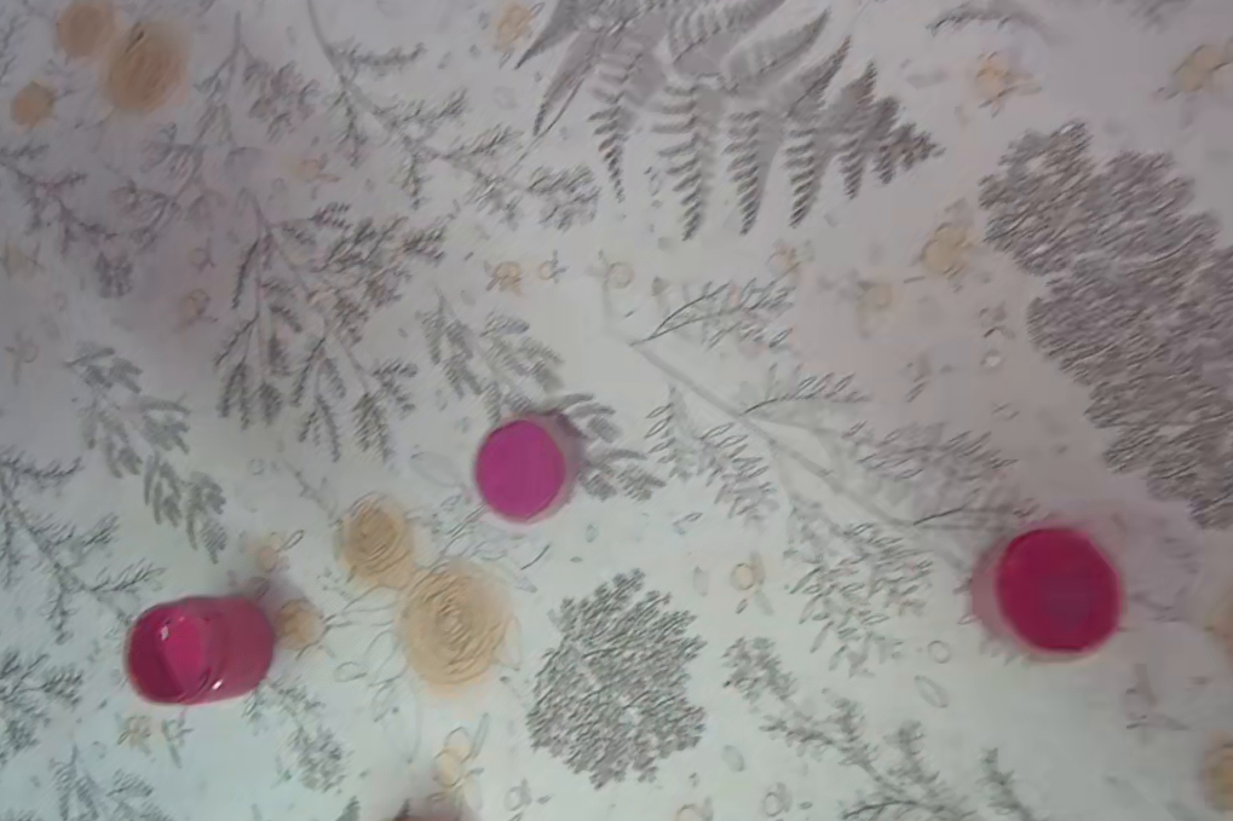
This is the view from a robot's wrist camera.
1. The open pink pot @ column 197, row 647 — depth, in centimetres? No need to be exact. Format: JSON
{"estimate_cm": 26}
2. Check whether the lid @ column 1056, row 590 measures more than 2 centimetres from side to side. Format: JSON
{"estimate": true}
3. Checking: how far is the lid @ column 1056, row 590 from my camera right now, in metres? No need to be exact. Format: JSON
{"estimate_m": 0.22}
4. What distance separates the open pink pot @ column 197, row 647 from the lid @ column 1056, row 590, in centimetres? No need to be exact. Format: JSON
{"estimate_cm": 26}
